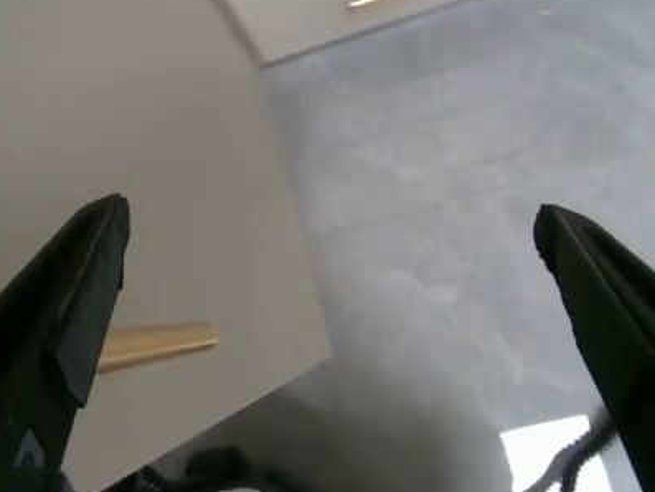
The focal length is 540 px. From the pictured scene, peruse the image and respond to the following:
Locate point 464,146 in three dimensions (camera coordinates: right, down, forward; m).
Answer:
(0.183, -0.134, 0.733)

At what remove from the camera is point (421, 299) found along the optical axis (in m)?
0.720

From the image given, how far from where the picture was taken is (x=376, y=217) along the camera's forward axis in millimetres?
743

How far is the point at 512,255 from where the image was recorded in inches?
27.65

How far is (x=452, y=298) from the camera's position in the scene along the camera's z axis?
0.712 m

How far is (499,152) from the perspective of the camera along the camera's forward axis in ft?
2.371

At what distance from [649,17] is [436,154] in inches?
12.60

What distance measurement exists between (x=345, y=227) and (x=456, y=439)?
30.5cm

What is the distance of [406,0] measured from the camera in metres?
0.632

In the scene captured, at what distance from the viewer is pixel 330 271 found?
2.450 ft

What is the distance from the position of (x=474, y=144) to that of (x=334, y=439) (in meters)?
0.432

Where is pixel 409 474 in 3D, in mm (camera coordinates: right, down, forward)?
(104, 288, 700)

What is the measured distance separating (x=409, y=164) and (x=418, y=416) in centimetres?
33.0

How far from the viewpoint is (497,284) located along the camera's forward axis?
0.702 meters

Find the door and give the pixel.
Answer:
[18, 132]
